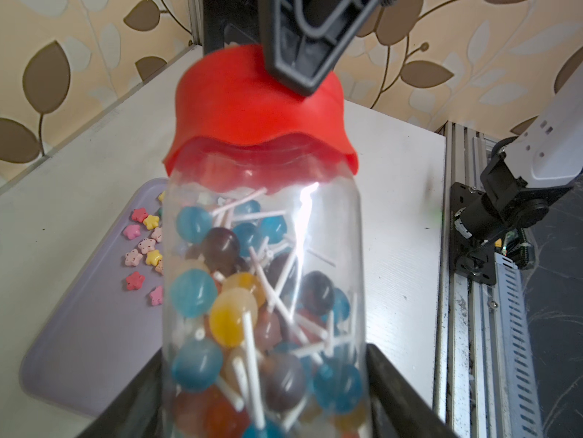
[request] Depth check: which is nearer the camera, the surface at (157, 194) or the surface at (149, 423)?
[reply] the surface at (149, 423)
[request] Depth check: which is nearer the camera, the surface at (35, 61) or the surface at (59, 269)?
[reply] the surface at (59, 269)
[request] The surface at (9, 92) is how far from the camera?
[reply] approximately 35.2 centimetres
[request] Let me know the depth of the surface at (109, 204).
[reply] approximately 38.2 centimetres
